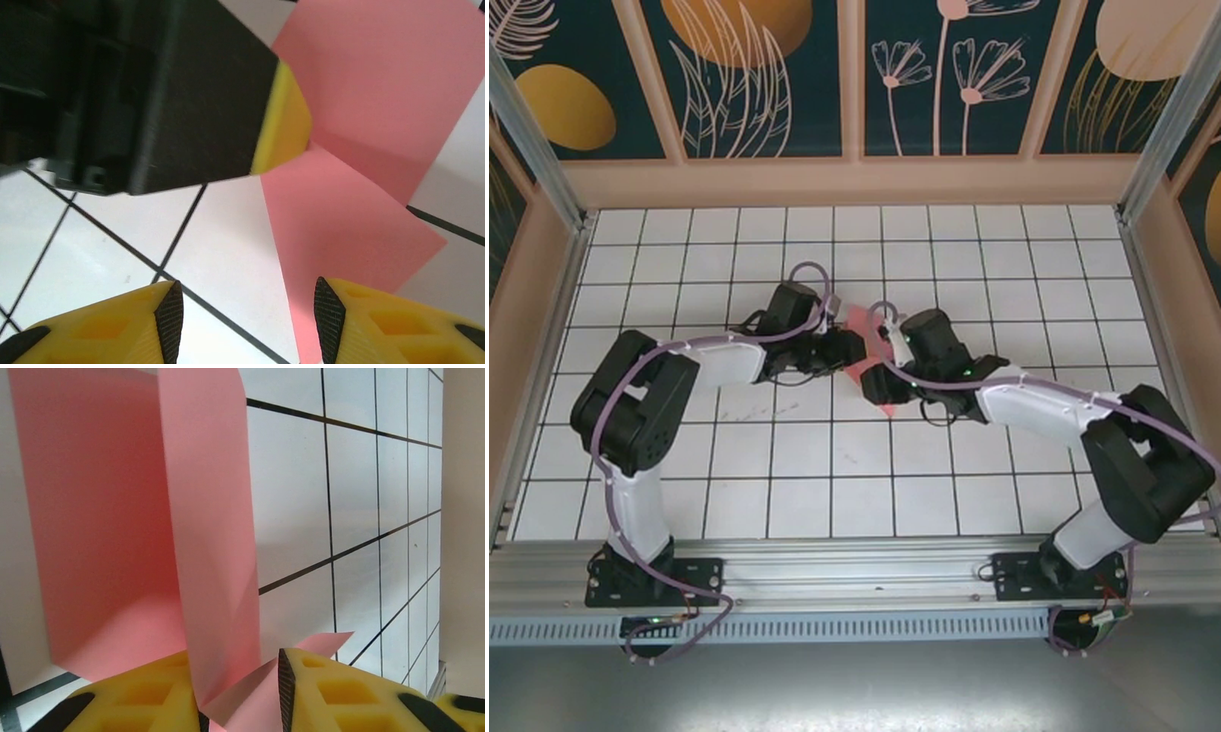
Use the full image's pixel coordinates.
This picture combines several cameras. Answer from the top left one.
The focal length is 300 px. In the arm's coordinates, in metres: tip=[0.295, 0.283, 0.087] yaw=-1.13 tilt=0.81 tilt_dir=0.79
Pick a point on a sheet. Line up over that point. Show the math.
Sheet: at (379, 99)
Where the gripper would land: (295, 285)
Error right in the image ≈ 0.054 m
Error up in the image ≈ 0.098 m
Image right, in the arm's axes = (cos(yaw), sin(yaw)) = (cos(-1.13), sin(-1.13)) = (0.427, -0.904)
Image up, in the arm's axes = (-sin(yaw), cos(yaw)) = (0.904, 0.427)
Move = error right * image right + error up * image up = 0.054 * (0.427, -0.904) + 0.098 * (0.904, 0.427) = (0.112, -0.007) m
Target = tip + move = (0.295, 0.283) + (0.112, -0.007) = (0.407, 0.276) m
Length of the move = sqrt(0.112^2 + (-0.007)^2) = 0.112 m
Lined up to begin with (within 0.02 m)? 0.112 >= 0.02, so no
